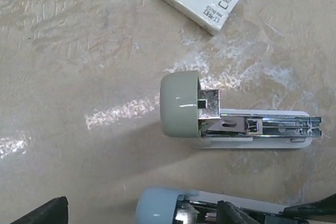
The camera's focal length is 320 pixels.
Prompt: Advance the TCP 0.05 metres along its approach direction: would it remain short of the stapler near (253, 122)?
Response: Yep

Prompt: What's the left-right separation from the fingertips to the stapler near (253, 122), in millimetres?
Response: Right: 76 millimetres

